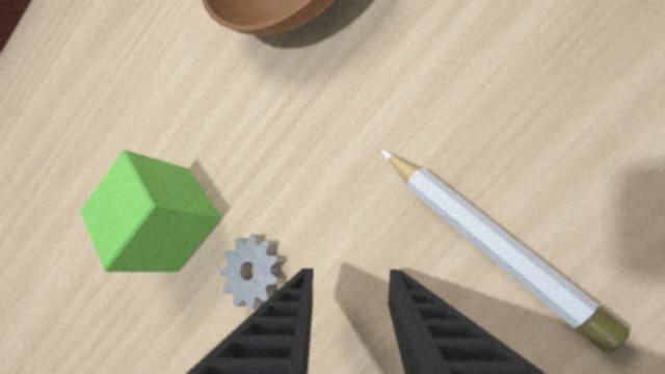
- depth reading for the block seen at (147, 215) (cm): 17.8
- the pencil seen at (515, 259) depth (from camera) (cm): 13.1
- point-to-point distance the gear seen at (242, 271)–the block seen at (147, 215) (cm): 5.4
- the gear seen at (242, 271) camera distance (cm): 19.2
- closer one (the point at (404, 127), the point at (26, 293)): point at (404, 127)
